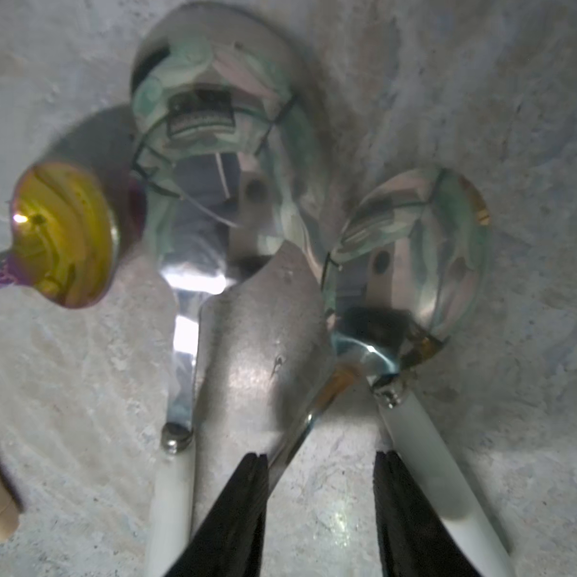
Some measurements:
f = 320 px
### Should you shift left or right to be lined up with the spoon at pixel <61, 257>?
left

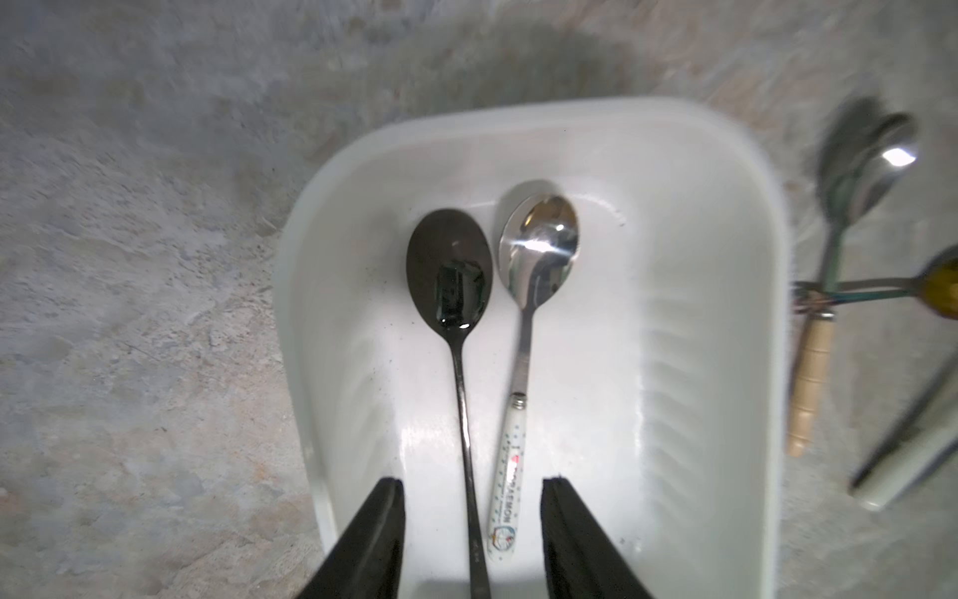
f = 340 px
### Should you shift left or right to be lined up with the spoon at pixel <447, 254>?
left

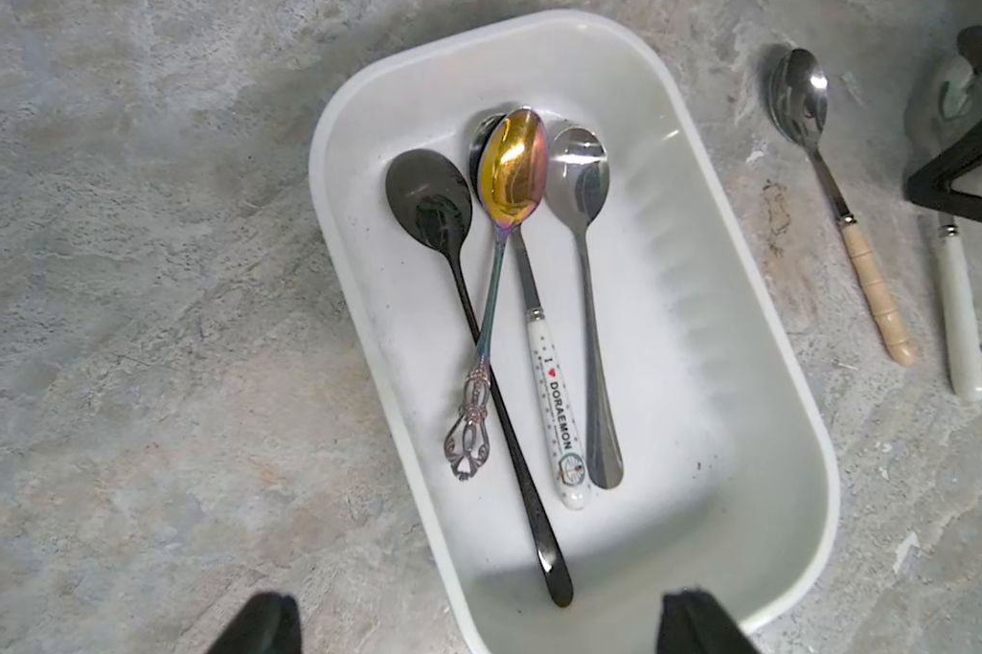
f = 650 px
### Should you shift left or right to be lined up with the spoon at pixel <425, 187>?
left

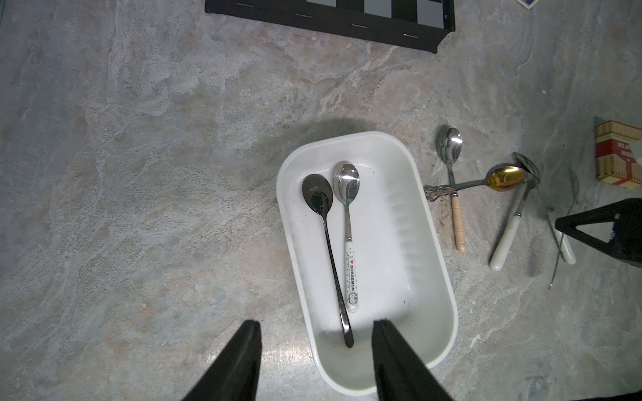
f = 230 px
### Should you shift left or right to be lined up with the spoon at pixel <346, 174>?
right

